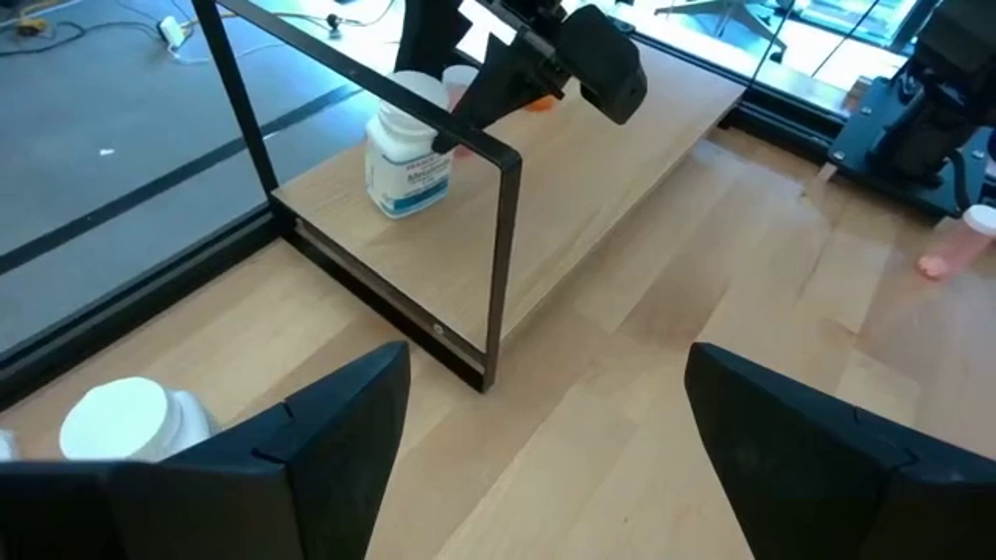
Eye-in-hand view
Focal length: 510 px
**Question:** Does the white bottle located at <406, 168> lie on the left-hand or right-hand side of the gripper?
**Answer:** Left

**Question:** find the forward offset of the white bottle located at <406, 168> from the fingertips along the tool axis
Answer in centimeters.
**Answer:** 22.3cm

